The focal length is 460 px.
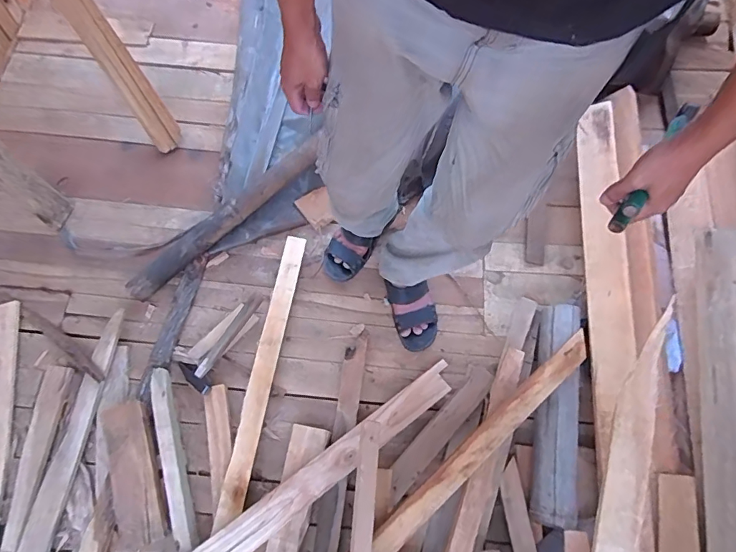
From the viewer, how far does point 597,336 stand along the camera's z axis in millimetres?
1042

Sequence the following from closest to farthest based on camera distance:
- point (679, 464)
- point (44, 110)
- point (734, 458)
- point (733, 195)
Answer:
point (734, 458), point (679, 464), point (733, 195), point (44, 110)

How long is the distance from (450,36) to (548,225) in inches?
34.37

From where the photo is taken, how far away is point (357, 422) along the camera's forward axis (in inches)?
39.96

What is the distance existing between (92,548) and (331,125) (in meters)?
0.941

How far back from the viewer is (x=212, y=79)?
142.0 cm

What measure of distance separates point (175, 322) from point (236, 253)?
22.9 cm

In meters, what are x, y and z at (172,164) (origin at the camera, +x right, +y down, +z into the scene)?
(-0.556, -0.315, 1.297)

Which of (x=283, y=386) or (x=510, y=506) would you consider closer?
(x=510, y=506)

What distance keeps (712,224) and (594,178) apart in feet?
0.911

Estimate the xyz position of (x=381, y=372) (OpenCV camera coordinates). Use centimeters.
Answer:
(3.1, 23.3, 109.3)

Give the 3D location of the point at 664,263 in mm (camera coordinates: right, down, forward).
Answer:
(718, -29, 1143)

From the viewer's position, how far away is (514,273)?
1216 millimetres

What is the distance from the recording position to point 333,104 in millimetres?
615

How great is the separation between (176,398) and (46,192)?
63.3 centimetres

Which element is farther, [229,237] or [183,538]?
[229,237]

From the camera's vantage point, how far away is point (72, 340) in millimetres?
1067

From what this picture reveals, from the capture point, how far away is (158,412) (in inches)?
36.48

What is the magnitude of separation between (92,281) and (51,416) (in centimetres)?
33.6

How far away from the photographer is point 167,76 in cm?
141.7

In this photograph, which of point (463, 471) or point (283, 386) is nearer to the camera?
point (463, 471)

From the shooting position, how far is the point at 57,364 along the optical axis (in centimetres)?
103.5

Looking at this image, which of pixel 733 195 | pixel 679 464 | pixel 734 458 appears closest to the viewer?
pixel 734 458
